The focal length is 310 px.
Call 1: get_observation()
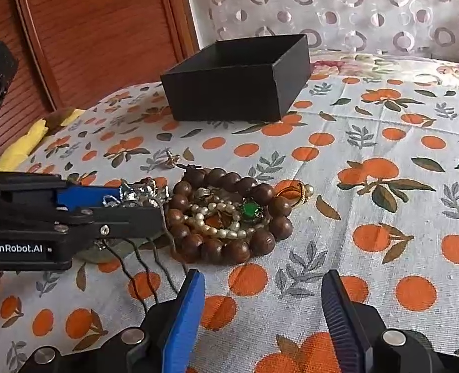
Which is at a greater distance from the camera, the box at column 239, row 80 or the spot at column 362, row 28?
The spot at column 362, row 28.
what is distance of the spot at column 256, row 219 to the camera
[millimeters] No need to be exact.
180 millimetres.
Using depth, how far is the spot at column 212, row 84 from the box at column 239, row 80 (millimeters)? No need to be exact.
30 millimetres.
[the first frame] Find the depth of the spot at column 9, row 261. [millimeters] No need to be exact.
102 millimetres.
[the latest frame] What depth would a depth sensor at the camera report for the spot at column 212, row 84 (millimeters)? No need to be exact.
283 millimetres.
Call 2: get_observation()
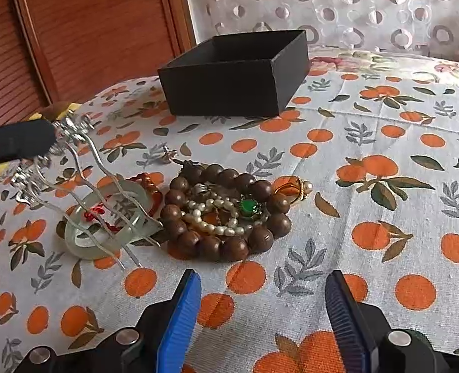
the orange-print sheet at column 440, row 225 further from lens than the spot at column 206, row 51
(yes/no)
No.
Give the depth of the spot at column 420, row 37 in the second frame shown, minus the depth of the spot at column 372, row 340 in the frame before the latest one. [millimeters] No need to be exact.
1485 millimetres.
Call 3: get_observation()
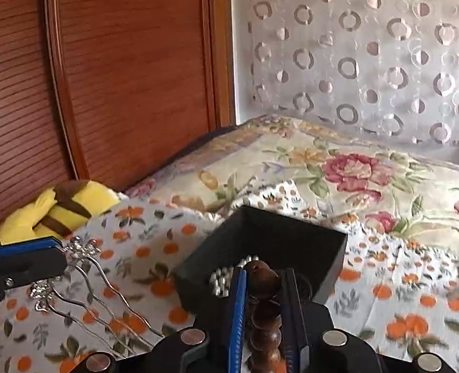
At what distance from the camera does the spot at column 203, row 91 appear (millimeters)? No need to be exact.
1333 millimetres.
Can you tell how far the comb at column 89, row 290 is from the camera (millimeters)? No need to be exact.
322 millimetres.
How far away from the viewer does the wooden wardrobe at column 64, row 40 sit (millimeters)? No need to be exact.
743 millimetres.
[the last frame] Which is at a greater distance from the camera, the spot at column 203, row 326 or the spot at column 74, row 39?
The spot at column 74, row 39.
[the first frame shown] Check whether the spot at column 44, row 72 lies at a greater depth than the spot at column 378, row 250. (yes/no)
Yes.
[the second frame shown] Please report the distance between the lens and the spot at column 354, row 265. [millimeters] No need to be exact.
144 millimetres.
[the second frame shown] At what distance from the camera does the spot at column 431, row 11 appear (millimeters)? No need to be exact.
1401 millimetres.
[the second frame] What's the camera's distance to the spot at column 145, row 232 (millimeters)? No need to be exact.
197 millimetres.
